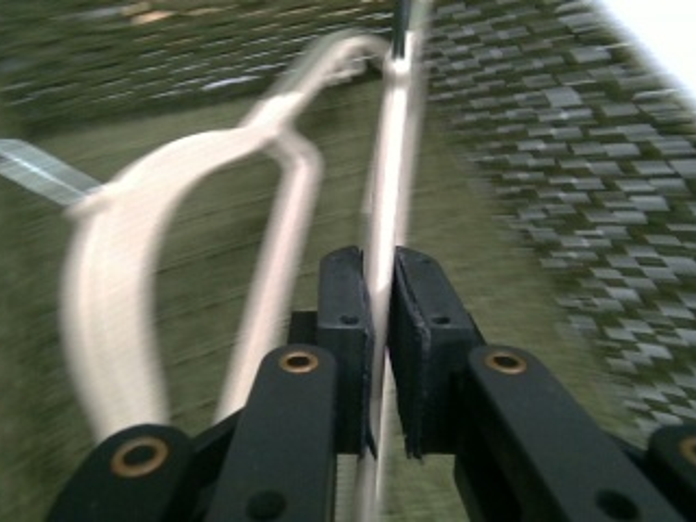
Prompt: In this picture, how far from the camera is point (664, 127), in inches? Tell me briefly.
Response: The distance from the camera to point (664, 127) is 7.2 in.

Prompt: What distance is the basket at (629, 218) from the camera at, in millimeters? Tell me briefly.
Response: The basket at (629, 218) lies at roughly 208 mm from the camera.

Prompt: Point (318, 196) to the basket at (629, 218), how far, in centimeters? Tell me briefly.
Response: As the crow flies, point (318, 196) to the basket at (629, 218) is 15.2 cm.

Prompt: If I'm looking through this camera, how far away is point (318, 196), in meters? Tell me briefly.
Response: The camera is separated from point (318, 196) by 0.268 m.

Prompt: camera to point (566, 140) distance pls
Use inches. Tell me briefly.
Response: The z-distance from the camera to point (566, 140) is 8.9 in.

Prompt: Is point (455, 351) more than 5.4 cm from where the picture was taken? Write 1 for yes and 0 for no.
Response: 1

